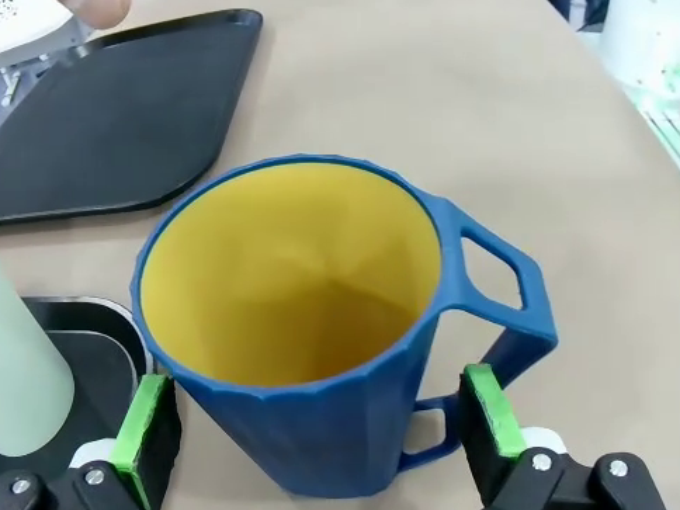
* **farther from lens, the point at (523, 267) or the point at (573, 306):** The point at (573, 306)
